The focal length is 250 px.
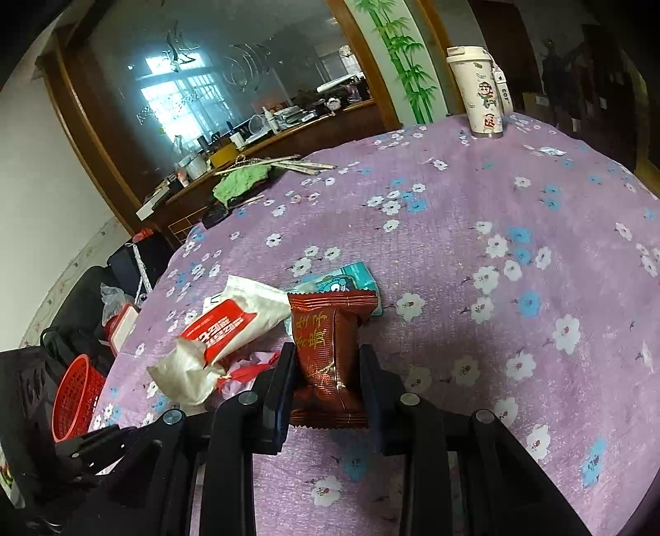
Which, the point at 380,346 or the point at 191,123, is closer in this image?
the point at 380,346

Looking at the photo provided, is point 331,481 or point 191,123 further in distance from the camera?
point 191,123

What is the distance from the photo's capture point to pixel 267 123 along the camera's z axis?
0.705m

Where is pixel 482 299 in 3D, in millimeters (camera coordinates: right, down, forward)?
(113, 11, 156)

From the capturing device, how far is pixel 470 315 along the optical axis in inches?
6.05

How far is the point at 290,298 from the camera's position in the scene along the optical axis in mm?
142

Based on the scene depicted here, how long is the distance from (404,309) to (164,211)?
1.219 m

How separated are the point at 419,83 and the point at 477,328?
35.49 inches

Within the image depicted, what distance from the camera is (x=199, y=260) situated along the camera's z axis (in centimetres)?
42.2

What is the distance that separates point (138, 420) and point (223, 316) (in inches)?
7.73

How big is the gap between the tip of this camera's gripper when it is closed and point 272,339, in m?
0.082

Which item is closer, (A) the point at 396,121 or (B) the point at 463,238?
(B) the point at 463,238

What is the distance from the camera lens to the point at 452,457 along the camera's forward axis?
0.101 m

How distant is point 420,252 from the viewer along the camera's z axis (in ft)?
0.718

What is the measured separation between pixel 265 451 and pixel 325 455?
3.30 inches

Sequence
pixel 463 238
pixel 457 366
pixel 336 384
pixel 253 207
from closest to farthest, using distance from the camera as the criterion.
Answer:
pixel 336 384 < pixel 457 366 < pixel 463 238 < pixel 253 207

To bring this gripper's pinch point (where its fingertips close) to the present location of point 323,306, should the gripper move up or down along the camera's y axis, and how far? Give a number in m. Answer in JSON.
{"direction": "up", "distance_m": 0.025}

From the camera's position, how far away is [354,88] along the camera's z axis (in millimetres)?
603

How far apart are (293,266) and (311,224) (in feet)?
0.264

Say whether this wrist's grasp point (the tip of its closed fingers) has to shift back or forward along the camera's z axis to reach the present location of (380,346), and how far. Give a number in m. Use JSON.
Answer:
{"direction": "forward", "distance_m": 0.041}

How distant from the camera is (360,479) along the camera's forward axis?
11.0 centimetres

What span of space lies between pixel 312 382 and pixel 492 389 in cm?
10.4

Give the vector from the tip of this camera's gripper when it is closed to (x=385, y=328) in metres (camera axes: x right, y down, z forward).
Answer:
(0.042, -0.005, 0.050)

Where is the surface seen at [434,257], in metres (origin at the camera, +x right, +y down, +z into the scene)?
(0.096, -0.024, 0.208)

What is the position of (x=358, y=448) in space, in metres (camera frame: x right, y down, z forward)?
(0.019, 0.096, 0.124)

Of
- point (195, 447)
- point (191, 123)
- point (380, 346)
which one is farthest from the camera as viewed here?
point (191, 123)

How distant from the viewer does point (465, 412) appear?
0.370ft
